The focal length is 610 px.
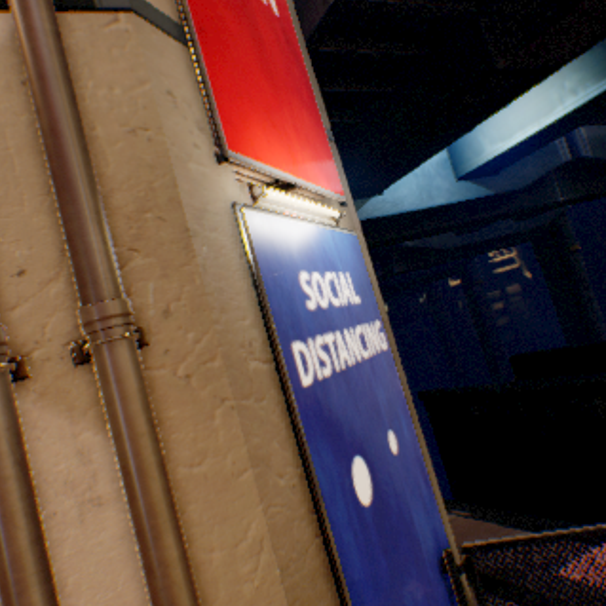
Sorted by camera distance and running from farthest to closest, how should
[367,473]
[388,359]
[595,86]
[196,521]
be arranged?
[595,86] > [388,359] > [367,473] > [196,521]

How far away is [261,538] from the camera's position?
333 cm

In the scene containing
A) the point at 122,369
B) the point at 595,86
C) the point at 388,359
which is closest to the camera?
the point at 122,369

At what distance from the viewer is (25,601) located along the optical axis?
8.49 ft

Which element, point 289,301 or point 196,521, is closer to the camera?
point 196,521

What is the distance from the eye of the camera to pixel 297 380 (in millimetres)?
4048

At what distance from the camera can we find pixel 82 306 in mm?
2909

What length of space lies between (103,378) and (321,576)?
6.08ft

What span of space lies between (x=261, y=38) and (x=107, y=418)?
3.78 meters

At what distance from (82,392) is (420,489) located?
148 inches

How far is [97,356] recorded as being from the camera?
287 centimetres

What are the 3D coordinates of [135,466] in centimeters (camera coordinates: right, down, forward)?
(-73, 71, 282)

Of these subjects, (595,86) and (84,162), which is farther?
(595,86)

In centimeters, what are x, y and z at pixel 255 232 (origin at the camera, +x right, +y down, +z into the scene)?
(-31, -49, 410)

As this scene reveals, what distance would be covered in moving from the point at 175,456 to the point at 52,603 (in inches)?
32.1

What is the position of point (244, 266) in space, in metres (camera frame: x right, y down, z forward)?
(-0.37, -0.25, 3.96)

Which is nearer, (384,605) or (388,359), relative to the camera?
(384,605)

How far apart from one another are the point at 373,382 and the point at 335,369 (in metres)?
0.87

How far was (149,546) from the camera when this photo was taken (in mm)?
2800

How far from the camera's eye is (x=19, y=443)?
270 cm

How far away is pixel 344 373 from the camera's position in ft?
16.1

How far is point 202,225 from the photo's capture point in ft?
11.8

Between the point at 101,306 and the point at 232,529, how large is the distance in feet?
4.42
